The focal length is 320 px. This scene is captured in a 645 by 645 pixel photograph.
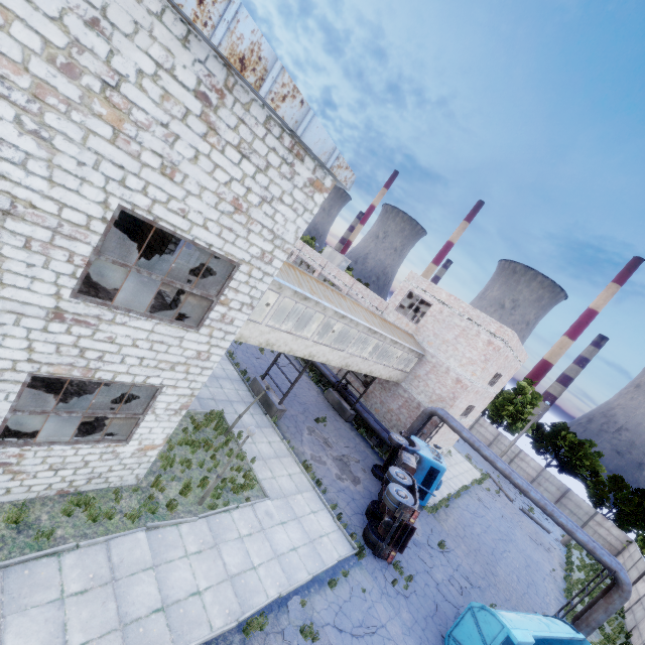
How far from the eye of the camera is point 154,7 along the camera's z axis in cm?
482

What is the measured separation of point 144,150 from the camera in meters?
5.70

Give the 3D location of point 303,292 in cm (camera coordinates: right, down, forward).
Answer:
(-78, -124, 1346)

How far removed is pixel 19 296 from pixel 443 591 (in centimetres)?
1909

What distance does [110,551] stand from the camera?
27.1 feet

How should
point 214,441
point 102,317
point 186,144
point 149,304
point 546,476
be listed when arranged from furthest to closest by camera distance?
point 546,476
point 214,441
point 149,304
point 102,317
point 186,144

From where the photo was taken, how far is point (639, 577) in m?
26.8

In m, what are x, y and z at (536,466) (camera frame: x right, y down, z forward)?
(26.17, 17.55, 39.41)

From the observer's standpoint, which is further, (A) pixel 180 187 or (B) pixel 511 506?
(B) pixel 511 506

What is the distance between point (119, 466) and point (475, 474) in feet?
112

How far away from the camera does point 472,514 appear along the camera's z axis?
78.9 ft

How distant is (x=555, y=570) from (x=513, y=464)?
17547 millimetres

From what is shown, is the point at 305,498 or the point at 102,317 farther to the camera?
the point at 305,498

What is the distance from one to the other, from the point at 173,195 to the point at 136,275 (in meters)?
6.92

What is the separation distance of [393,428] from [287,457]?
11.8 meters

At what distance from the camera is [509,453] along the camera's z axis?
41.3 metres

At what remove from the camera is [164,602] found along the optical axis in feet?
26.6

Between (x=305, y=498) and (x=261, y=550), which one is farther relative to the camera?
(x=305, y=498)

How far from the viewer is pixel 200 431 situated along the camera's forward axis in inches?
554

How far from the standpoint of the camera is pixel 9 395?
6609 mm

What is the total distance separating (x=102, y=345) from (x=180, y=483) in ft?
21.6

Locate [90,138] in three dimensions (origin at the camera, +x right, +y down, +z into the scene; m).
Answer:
(-3.74, -2.96, 5.20)

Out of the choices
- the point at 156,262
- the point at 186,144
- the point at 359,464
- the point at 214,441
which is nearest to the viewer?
the point at 186,144
